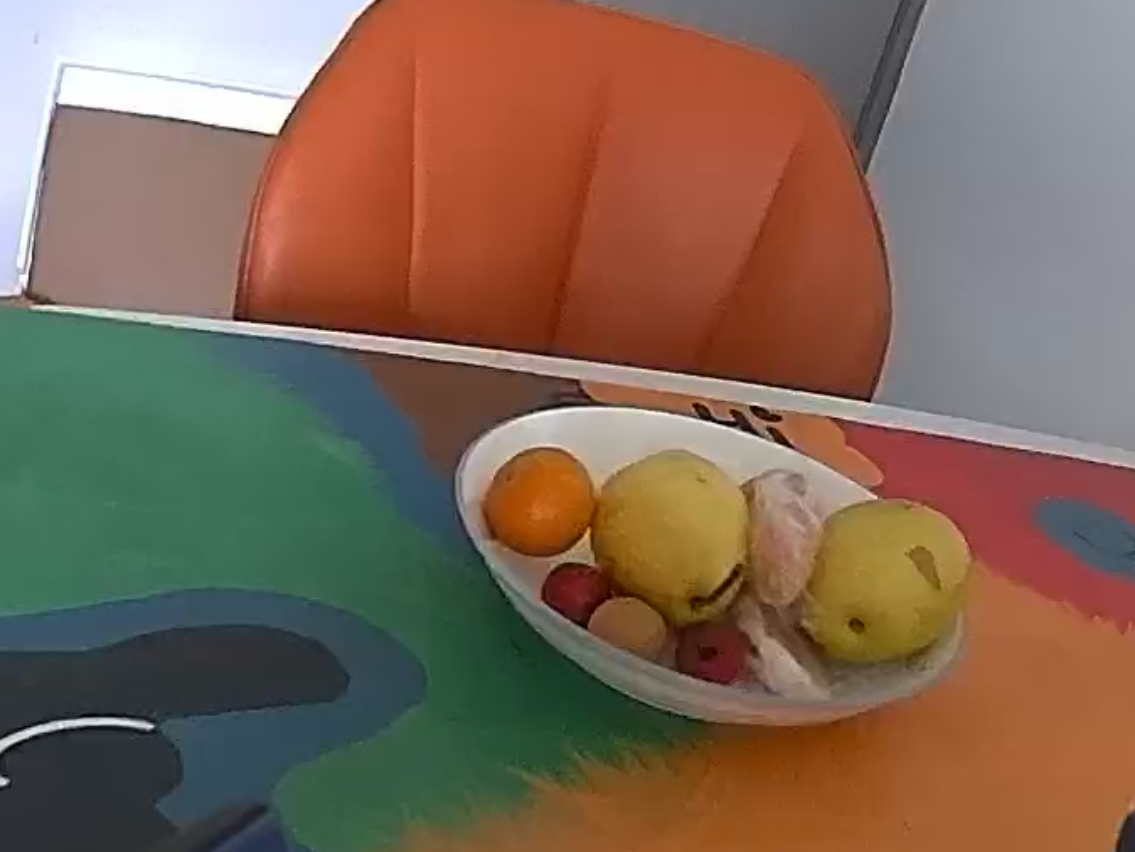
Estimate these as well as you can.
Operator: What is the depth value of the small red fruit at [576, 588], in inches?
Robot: roughly 17.4 in
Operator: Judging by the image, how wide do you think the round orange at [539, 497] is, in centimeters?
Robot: roughly 4.0 cm
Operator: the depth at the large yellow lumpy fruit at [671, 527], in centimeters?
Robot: roughly 44.1 cm
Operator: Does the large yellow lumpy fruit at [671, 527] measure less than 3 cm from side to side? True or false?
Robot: false
